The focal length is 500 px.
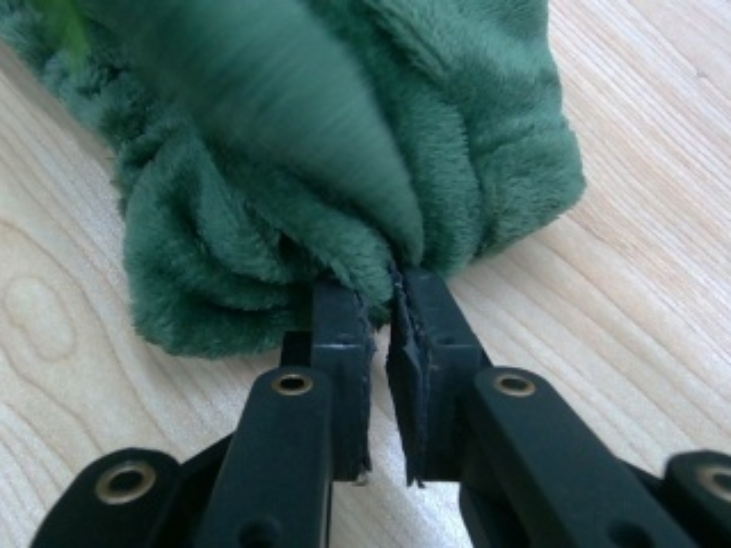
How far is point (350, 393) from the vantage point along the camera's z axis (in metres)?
0.074

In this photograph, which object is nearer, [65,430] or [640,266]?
[65,430]

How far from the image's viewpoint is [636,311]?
5.47 inches

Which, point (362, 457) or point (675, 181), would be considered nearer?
point (362, 457)

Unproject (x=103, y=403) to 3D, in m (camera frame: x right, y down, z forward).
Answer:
(-0.059, 0.029, 0.107)

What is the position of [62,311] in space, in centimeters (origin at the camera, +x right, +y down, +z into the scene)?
(-7.2, 0.9, 11.3)

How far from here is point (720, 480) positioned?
0.183 ft

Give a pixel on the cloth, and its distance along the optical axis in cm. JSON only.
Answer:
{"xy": [330, 147], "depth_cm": 7.9}

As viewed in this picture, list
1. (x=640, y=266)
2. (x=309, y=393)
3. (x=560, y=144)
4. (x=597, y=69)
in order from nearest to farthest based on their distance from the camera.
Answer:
(x=309, y=393) → (x=560, y=144) → (x=640, y=266) → (x=597, y=69)

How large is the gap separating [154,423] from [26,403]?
29 mm

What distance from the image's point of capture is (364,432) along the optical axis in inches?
3.03

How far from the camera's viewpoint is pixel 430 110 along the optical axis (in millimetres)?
86

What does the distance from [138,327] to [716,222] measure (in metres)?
0.164

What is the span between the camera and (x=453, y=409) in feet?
0.243

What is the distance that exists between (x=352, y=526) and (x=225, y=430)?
0.114ft

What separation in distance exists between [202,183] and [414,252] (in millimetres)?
38

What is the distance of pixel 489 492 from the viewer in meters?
0.066

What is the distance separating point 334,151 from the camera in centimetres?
7.9
